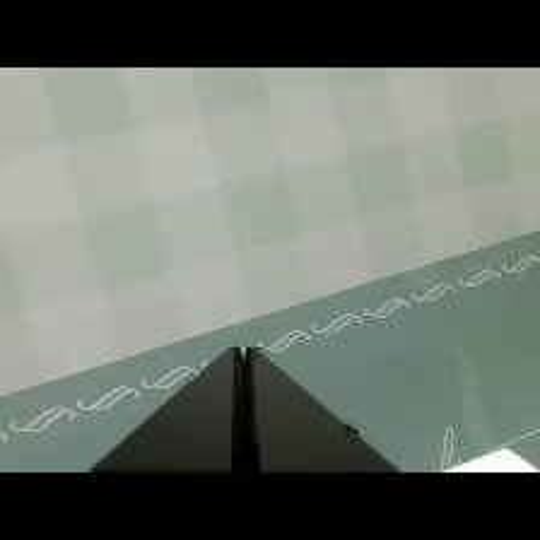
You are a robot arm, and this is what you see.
In three-dimensional space, how far apart are the spot at pixel (x=165, y=261) and the spot at pixel (x=425, y=242)?
Answer: About 168 millimetres
How far apart, point to point, are the spot at pixel (x=403, y=124) and the spot at pixel (x=100, y=345)?
Answer: About 228 millimetres
Say whether the spot at pixel (x=425, y=242) sits closer to the lens than the spot at pixel (x=165, y=261) does. Yes or no?
Answer: No
I want to know how far the spot at pixel (x=411, y=355) is from the camera.
Answer: About 371 millimetres
I'd like to know which is nearer the camera: the spot at pixel (x=403, y=124) or the spot at pixel (x=100, y=345).
Answer: The spot at pixel (x=100, y=345)
Find the distance between the spot at pixel (x=254, y=333) and the spot at pixel (x=278, y=87).
Answer: About 145 millimetres
Is the spot at pixel (x=254, y=333) nearer than 700 millimetres to the camera or not? Yes or no?
Answer: Yes
